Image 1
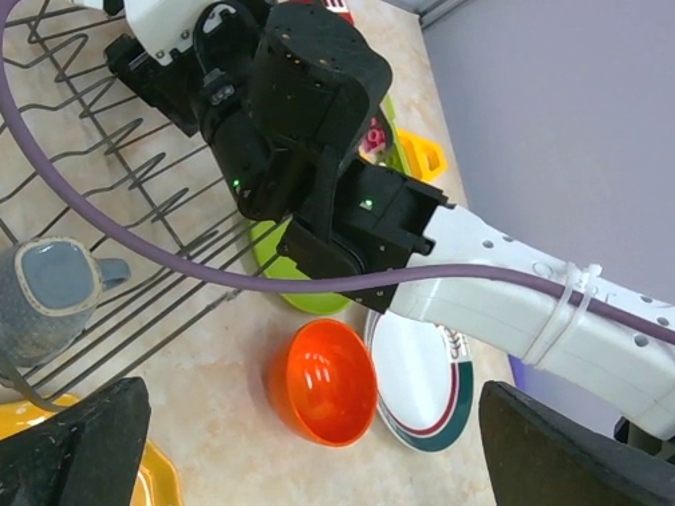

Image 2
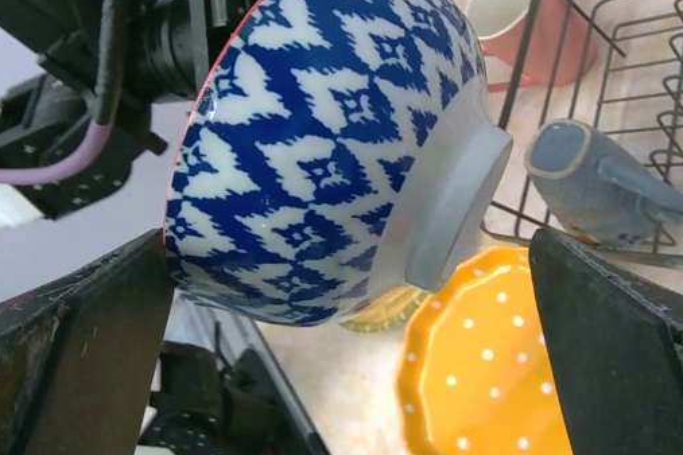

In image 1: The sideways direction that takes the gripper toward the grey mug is left.
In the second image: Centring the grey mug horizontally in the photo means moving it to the left.
